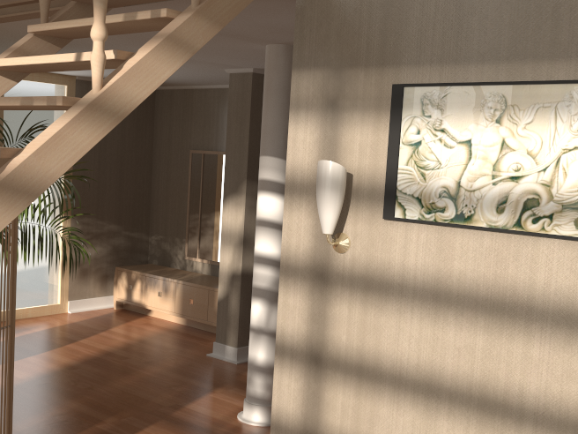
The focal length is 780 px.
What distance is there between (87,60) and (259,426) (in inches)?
119

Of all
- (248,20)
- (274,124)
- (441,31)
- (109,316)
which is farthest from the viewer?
(109,316)

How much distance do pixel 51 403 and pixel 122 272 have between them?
310 centimetres

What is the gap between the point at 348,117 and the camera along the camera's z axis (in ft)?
9.83

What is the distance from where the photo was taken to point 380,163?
115 inches

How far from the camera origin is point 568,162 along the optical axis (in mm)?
2485

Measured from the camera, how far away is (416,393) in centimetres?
285

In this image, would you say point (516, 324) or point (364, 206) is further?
point (364, 206)

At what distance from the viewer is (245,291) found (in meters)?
6.45

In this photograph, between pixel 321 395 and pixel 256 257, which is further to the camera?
pixel 256 257

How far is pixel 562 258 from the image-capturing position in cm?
252

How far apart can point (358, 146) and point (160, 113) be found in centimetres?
584

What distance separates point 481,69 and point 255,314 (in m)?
2.70

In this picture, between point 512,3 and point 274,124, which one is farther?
point 274,124

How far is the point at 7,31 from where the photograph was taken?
4.79 metres

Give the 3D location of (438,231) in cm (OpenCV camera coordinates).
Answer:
(52, 5, 278)

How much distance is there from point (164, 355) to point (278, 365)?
11.4 ft

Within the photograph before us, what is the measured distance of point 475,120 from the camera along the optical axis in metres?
2.67

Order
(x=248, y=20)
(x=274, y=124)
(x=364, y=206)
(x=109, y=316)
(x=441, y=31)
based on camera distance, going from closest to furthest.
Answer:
(x=441, y=31) < (x=364, y=206) < (x=248, y=20) < (x=274, y=124) < (x=109, y=316)

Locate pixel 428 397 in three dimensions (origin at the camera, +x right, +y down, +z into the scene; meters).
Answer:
(0.49, 0.64, 2.81)

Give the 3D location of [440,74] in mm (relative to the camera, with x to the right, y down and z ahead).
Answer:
(521, -493, 2760)

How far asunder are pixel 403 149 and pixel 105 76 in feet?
17.4

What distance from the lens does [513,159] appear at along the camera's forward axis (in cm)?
259
